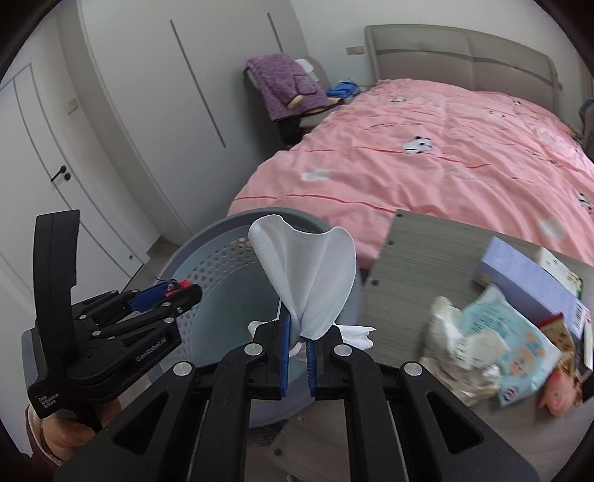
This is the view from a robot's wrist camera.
greater camera distance (pixel (419, 311), pixel (186, 211)) = Pixel (186, 211)
pixel (121, 265) depth from viewpoint = 1299 millimetres
range to pixel (274, 173) = 600 millimetres
closest to lens, pixel (205, 429) or pixel (213, 73) = Pixel (205, 429)
pixel (197, 224) depth estimate = 1258 millimetres
